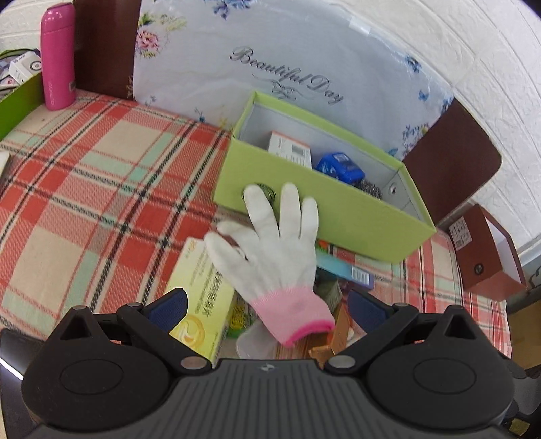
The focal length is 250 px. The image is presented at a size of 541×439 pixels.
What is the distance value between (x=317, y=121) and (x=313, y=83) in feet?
0.19

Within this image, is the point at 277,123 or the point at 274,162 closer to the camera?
the point at 274,162

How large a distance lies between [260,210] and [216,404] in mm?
219

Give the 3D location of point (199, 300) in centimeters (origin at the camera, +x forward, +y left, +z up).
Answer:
(21.4, 6.1, -6.5)

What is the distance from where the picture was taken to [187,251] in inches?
9.71

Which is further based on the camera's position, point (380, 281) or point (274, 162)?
point (380, 281)

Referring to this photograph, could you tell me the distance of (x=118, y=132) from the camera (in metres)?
0.31

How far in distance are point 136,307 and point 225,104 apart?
1.160 ft

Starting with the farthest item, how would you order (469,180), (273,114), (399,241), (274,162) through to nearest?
(469,180)
(273,114)
(399,241)
(274,162)

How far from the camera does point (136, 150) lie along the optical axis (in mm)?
301

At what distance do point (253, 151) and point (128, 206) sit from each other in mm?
159

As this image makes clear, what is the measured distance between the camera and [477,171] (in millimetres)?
361

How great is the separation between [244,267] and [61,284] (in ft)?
0.64

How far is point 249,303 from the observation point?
0.22 meters

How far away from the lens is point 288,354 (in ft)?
0.78

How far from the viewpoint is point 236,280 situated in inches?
8.44

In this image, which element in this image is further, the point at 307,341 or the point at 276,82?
the point at 276,82

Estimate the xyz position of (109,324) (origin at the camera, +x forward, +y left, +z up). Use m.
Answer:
(0.078, 0.061, -0.037)

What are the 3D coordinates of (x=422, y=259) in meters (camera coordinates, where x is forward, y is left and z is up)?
(0.405, -0.293, -0.060)

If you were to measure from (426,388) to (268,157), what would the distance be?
216 millimetres

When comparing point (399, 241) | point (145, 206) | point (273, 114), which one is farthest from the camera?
point (273, 114)

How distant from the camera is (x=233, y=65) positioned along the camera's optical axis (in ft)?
0.99

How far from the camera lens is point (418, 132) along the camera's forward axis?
33.8cm
